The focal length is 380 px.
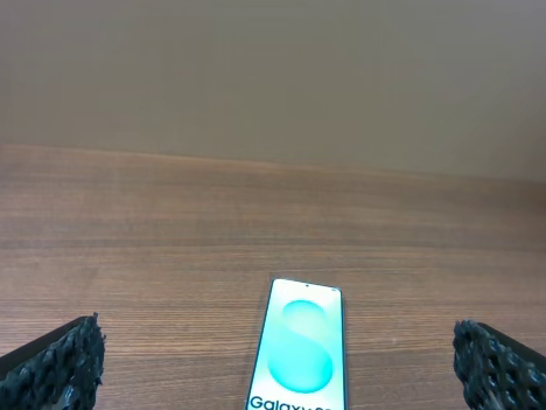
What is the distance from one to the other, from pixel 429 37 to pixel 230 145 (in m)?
0.342

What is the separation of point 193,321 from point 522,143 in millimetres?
669

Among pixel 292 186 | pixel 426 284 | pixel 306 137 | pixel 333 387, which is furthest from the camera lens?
pixel 306 137

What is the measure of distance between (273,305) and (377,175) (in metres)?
0.379

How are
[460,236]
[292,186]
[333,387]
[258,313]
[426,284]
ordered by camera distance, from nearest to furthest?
[333,387] → [258,313] → [426,284] → [460,236] → [292,186]

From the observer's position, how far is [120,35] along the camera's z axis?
19.69 inches

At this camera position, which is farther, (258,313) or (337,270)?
(337,270)

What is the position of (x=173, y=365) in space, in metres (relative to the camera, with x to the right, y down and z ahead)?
(-0.074, 0.119, 0.284)

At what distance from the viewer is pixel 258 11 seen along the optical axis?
1.665ft

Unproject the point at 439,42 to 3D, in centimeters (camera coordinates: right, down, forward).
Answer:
(25.2, -24.6, 56.1)

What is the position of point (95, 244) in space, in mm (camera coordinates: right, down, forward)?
(-182, 41, 393)

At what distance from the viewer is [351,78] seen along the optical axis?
0.572 metres

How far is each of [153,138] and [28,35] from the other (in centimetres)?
19.4

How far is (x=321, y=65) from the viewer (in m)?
0.555

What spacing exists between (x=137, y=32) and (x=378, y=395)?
501mm

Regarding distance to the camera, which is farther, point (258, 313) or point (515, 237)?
point (515, 237)

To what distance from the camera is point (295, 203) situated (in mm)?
522

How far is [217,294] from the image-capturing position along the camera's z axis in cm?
35.4

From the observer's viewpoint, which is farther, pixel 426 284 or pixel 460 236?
pixel 460 236

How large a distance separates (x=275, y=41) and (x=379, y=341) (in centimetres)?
41.2

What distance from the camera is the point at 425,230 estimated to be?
0.505 metres

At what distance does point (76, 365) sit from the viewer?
0.085 meters

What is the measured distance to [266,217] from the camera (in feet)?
1.580
